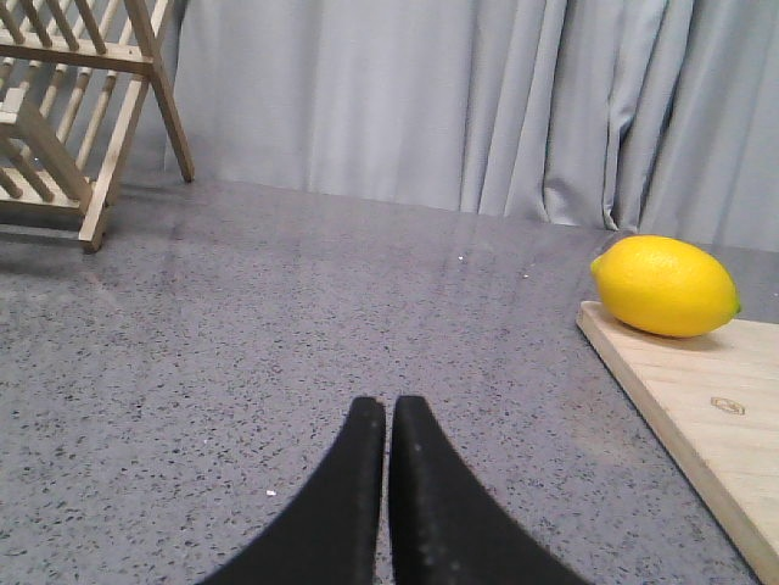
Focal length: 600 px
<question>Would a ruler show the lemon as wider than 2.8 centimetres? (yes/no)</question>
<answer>yes</answer>
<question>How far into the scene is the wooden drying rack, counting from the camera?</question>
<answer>50.2 centimetres</answer>
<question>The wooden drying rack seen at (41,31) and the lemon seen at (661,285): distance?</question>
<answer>51.7 centimetres</answer>
